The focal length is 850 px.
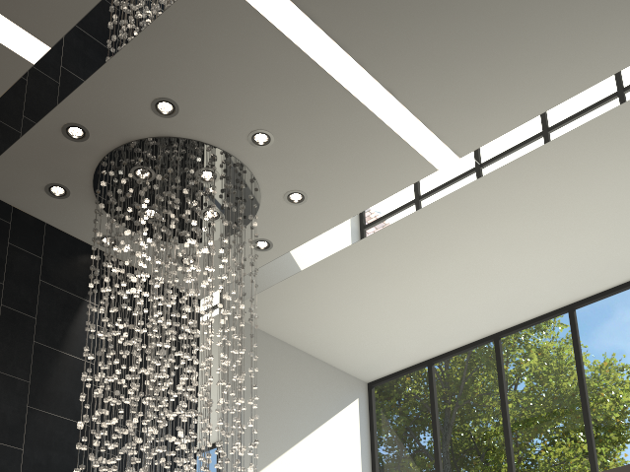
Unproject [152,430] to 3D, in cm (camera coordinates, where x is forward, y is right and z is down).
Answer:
(570, -111, 129)

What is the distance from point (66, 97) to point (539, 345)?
5.05 meters

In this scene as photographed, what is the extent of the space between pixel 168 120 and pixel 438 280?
3.05 m

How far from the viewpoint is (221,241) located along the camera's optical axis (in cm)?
720

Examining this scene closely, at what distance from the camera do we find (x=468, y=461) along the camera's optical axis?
28.3 feet

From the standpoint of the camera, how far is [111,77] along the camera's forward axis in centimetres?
619

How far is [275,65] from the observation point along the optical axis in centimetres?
612

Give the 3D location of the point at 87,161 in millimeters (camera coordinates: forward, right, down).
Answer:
(6846, -1702, -523)

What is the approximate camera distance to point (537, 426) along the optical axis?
326 inches

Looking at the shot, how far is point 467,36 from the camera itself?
5.94m

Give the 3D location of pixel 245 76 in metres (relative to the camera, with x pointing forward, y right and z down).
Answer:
(6.19, -0.46, -1.02)

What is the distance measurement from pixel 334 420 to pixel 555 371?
2465mm

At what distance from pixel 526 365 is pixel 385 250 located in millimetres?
2112

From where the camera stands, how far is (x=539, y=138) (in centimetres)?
670

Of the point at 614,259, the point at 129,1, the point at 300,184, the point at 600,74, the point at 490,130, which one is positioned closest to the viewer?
the point at 129,1

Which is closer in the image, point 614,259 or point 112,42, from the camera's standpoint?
point 112,42

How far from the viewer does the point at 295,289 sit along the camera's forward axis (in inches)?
329

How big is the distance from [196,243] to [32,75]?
4.86 ft

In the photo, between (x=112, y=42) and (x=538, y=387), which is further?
(x=538, y=387)

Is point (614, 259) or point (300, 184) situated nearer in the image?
point (300, 184)

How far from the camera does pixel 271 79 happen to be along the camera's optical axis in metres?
6.21

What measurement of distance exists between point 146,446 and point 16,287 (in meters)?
2.26

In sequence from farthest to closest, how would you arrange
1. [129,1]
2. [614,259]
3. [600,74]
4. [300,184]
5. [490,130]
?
[614,259] → [300,184] → [490,130] → [600,74] → [129,1]
